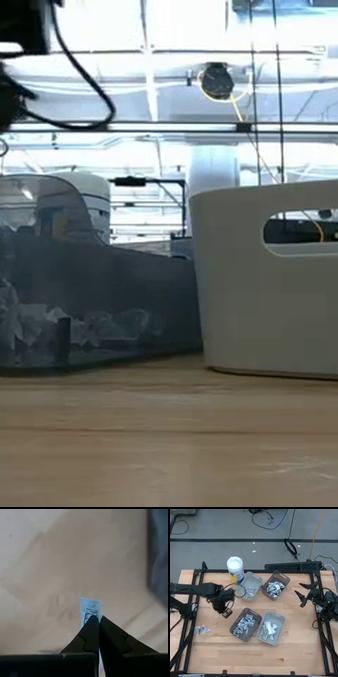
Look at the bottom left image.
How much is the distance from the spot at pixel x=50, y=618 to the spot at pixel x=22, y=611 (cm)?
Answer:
4.3
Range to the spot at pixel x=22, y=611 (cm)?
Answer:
22.2
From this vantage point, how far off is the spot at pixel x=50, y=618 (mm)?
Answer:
232
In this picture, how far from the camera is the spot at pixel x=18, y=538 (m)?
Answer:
0.181
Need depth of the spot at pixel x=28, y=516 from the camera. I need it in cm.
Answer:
17.3
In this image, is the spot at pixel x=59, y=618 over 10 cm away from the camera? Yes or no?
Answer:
Yes.
